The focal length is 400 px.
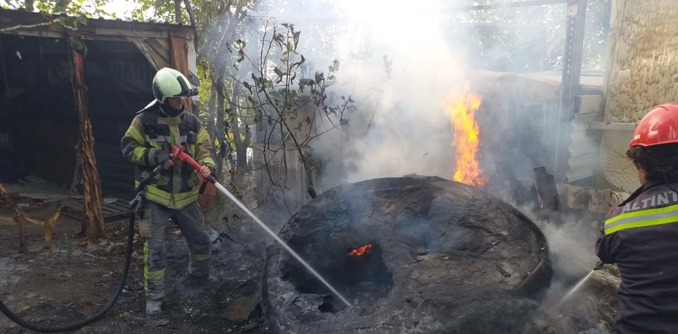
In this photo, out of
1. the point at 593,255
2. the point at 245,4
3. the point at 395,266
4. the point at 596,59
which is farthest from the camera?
the point at 596,59

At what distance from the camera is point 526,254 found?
3238mm

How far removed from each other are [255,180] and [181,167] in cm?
357

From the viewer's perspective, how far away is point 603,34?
1323 cm

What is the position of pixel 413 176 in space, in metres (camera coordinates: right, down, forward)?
(0.83, 0.11, 4.50)

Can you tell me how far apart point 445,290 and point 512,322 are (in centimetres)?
48

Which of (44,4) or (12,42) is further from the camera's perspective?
(12,42)

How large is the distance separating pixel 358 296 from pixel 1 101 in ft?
31.2

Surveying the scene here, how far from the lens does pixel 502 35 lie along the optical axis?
37.7 feet

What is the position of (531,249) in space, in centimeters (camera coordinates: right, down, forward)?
(157, 67, 329)

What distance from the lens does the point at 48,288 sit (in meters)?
4.30

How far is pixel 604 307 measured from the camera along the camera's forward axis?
3320mm

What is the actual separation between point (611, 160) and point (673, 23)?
1.80 m

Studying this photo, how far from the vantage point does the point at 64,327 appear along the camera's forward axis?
139 inches

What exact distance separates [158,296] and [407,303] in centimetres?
257

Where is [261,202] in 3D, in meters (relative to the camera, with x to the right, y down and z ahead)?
(-1.23, 0.56, 6.36)

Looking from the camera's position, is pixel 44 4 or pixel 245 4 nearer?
pixel 44 4

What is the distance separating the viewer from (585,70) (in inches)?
326

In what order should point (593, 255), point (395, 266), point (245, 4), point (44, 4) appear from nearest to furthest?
1. point (395, 266)
2. point (593, 255)
3. point (44, 4)
4. point (245, 4)

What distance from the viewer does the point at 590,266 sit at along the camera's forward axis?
3.84m

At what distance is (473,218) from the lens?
361 cm

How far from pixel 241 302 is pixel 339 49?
4.49 meters

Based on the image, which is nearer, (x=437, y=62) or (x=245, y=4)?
(x=437, y=62)
